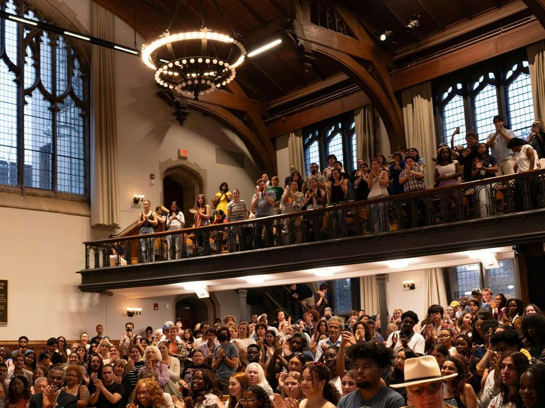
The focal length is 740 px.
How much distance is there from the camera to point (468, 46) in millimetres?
15764

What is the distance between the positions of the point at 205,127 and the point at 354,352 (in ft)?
53.2

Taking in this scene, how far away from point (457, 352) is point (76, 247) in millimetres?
11856

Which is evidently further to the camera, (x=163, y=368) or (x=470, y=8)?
(x=470, y=8)

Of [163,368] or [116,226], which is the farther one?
[116,226]

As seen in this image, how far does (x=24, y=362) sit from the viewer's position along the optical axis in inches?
389

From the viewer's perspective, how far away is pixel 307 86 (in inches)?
746

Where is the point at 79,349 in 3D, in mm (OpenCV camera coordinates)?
(-3078, 2321, 11437)

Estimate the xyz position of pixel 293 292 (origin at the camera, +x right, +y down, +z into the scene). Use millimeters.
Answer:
(464, 2047, 16893)

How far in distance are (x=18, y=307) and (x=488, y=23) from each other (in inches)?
448

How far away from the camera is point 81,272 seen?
16.6m

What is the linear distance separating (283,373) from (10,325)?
11855 mm

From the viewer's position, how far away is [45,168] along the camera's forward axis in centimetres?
1705

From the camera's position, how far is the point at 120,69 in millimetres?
18369

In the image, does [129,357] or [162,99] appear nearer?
[129,357]

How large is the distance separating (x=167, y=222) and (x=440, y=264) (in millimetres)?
6103

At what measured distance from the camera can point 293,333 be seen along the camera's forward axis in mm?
9525

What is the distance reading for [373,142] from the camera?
17299mm

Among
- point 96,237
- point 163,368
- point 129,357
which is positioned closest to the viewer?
point 163,368

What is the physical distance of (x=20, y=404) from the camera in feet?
24.7

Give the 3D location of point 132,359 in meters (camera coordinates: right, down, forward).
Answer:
(-1.96, 2.18, 10.10)

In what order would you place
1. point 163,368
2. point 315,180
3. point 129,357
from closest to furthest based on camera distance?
1. point 163,368
2. point 129,357
3. point 315,180

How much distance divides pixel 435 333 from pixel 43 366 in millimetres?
4899
